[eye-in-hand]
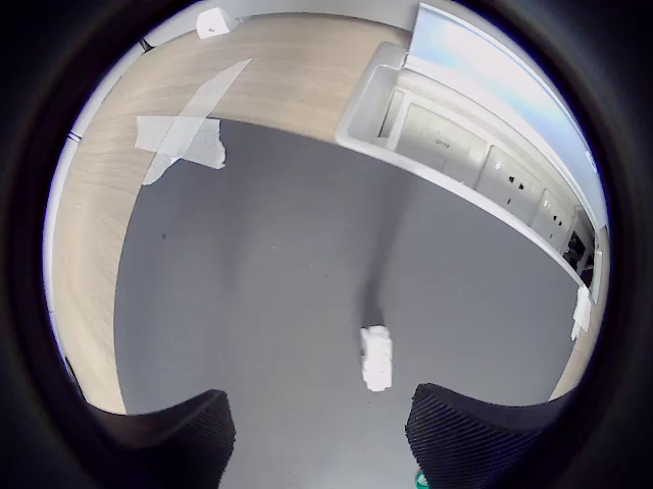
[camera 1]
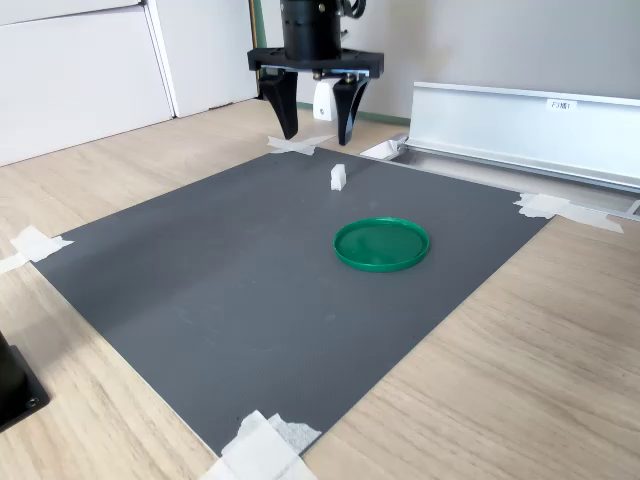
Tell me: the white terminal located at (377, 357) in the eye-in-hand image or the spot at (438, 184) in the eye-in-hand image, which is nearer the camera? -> Pretty sure it's the white terminal located at (377, 357) in the eye-in-hand image.
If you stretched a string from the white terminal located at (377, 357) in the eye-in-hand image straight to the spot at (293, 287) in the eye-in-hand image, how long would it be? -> I'd say 5.1 centimetres.
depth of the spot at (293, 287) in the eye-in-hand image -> Somewhere near 13.6 centimetres.
